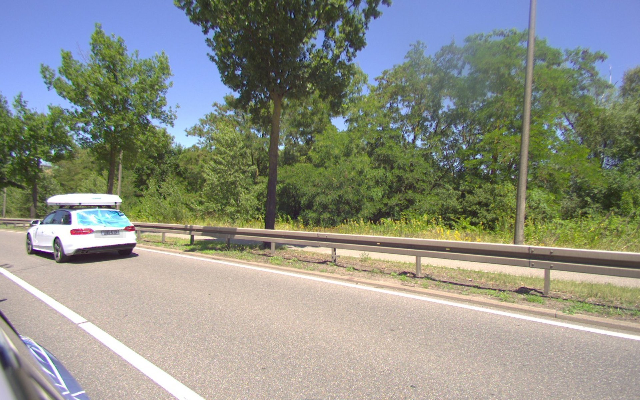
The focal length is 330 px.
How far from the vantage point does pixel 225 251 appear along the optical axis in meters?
9.63

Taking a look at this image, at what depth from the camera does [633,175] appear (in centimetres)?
1701

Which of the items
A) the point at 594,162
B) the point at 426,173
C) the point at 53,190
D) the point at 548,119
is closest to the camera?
the point at 548,119

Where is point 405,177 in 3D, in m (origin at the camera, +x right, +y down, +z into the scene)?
(5.08, -1.20, 18.73)

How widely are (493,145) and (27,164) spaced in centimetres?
3099

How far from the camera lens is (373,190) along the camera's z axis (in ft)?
64.3

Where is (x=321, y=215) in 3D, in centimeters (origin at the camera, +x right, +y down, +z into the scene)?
(37, 92, 1859)

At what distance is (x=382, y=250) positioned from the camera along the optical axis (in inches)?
245

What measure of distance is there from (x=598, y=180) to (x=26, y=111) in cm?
3546

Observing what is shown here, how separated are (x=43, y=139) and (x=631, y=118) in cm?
3923

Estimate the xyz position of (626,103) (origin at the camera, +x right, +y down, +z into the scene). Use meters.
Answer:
(18.57, -5.53, 19.81)

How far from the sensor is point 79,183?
4401cm

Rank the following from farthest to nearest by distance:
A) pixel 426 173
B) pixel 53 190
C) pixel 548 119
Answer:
pixel 53 190, pixel 426 173, pixel 548 119

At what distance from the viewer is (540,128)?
16.4 meters

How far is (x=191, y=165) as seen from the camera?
115 feet

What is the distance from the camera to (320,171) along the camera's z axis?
2022 centimetres

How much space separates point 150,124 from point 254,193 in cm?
1025

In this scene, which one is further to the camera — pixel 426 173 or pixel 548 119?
pixel 426 173

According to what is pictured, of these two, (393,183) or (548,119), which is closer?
(548,119)

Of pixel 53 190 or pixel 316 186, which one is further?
pixel 53 190

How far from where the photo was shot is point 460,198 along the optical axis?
17794 mm

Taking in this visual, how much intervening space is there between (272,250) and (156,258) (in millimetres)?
3406

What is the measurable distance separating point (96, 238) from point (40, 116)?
2508 centimetres
